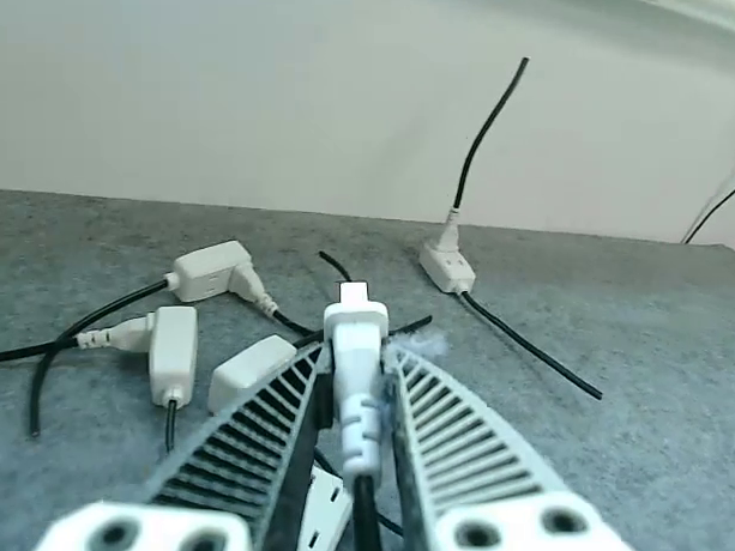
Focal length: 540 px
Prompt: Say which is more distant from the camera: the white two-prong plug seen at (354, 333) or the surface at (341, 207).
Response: surface at (341, 207)

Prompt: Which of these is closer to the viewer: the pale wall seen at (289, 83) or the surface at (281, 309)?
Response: surface at (281, 309)

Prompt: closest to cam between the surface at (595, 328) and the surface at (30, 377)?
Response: surface at (30, 377)

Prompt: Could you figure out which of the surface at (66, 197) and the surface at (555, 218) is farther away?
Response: surface at (555, 218)

